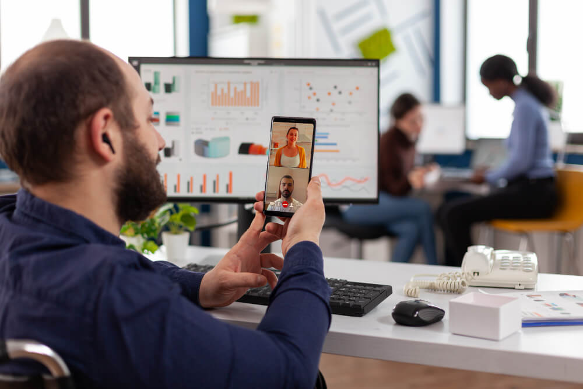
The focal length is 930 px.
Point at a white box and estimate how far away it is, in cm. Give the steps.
Position in the image: (485, 315)
Edges: (449, 315), (522, 317)
Span in pixels = √((522 − 449)² + (317 − 315)²) = 73 px
Real span ≈ 11.5 cm
Depth = focal length × real span ÷ span in pixels = 930 × 11.5 ÷ 73 = 146.5 cm
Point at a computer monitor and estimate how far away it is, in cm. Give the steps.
Position in the image: (243, 115)
Edges: (154, 118), (378, 129)
Span in pixels = √((378 − 154)² + (129 − 118)²) = 224 px
Real span ≈ 47.8 cm
Depth = focal length × real span ÷ span in pixels = 930 × 47.8 ÷ 224 = 198.5 cm
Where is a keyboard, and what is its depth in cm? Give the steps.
Position in the image: (339, 298)
Edges: (185, 267), (389, 295)
Span in pixels = √((389 − 185)² + (295 − 267)²) = 206 px
Real span ≈ 36.6 cm
Depth = focal length × real span ÷ span in pixels = 930 × 36.6 ÷ 206 = 165.2 cm
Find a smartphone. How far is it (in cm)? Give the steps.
Position in the image: (288, 165)
Edges: (280, 215), (297, 117)
Span in pixels = √((297 − 280)² + (215 − 117)²) = 99 px
Real span ≈ 17.6 cm
Depth = focal length × real span ÷ span in pixels = 930 × 17.6 ÷ 99 = 165.3 cm
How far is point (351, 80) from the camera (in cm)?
195.3
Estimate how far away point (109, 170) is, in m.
1.341
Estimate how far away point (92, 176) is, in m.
1.327
